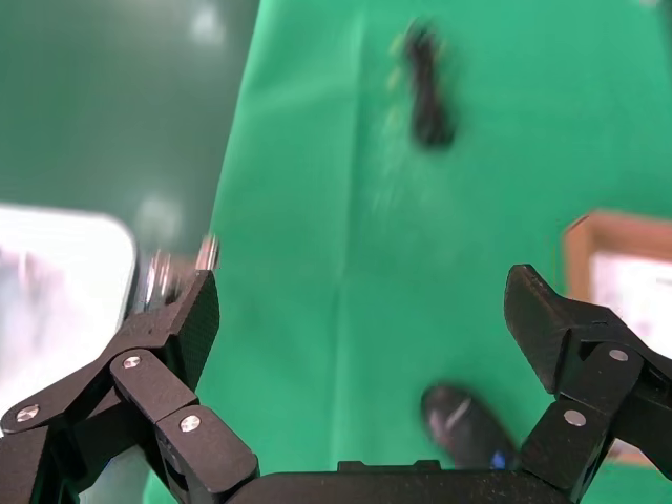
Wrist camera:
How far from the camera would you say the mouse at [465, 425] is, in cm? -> The depth is 41.4 cm.
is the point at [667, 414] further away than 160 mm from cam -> no
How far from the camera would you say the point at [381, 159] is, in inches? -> It's about 21.8 in away.
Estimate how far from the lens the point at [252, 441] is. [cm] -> 41.4 cm.
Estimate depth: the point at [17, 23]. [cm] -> Close to 57.9 cm.
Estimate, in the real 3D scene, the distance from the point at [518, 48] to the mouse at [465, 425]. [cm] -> roughly 53.7 cm
